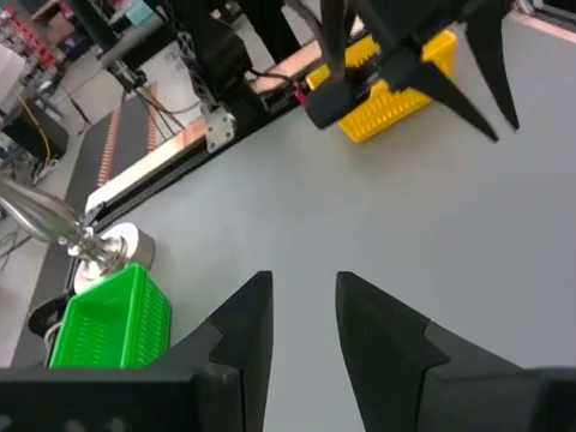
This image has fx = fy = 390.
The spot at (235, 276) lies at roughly 45.6 centimeters from the camera.
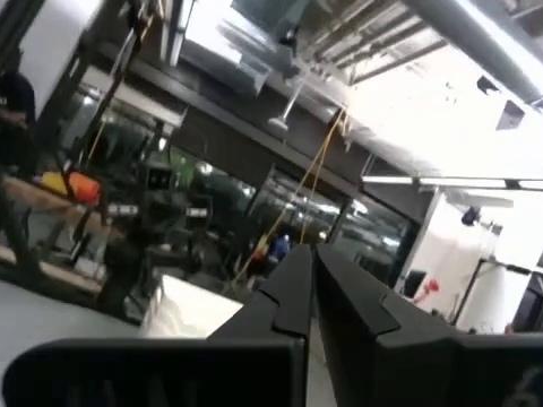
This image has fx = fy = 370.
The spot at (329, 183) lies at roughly 527.7 centimeters from the camera.
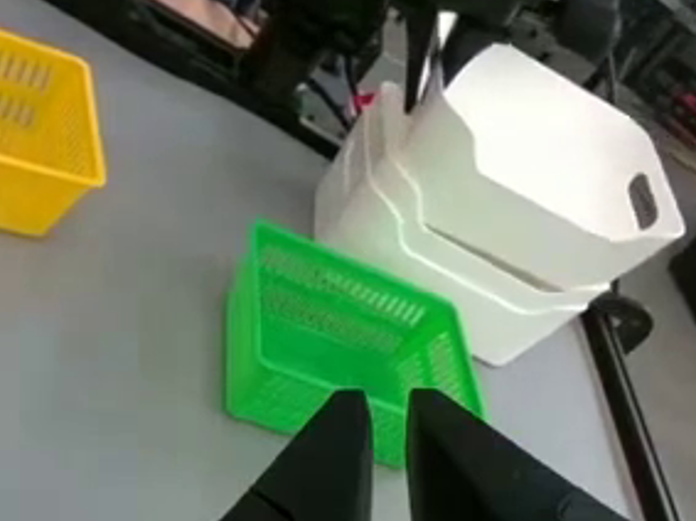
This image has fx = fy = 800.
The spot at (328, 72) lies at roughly 67.4 centimeters from the camera.
